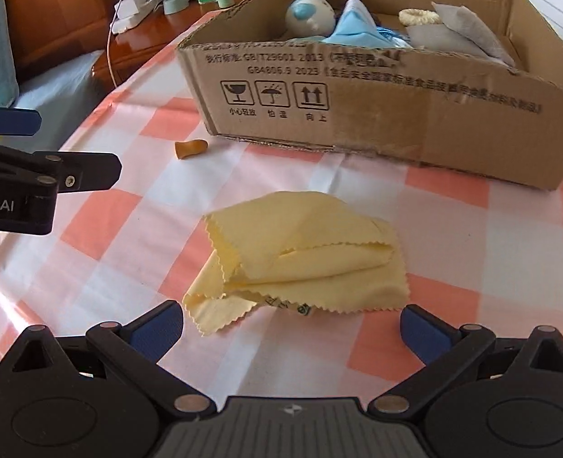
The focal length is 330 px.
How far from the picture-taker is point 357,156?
8.39 inches

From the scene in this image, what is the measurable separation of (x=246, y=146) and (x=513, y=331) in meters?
0.207

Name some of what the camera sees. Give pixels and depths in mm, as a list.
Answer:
- cardboard box (395, 116): 175 mm
- checked counter (509, 234): 164 mm

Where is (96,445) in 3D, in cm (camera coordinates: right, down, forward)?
(-3.1, 3.6, 4.1)

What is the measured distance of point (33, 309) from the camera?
7.42 inches

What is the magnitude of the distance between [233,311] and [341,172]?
0.107 m

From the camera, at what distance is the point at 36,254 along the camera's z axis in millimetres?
217

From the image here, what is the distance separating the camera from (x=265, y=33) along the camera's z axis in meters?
0.277

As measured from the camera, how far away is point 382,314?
6.09 inches

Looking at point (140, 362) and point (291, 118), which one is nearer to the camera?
point (140, 362)

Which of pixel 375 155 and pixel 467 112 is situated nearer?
pixel 467 112

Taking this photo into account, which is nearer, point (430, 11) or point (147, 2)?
point (430, 11)

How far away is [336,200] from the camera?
0.540 ft

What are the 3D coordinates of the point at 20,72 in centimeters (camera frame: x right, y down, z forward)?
(-76.0, -44.8, 68.2)

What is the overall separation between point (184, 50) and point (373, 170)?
0.141 meters

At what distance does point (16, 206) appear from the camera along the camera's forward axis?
8.7cm

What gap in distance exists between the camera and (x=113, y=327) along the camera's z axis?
90 mm

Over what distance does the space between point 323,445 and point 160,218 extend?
0.634 ft
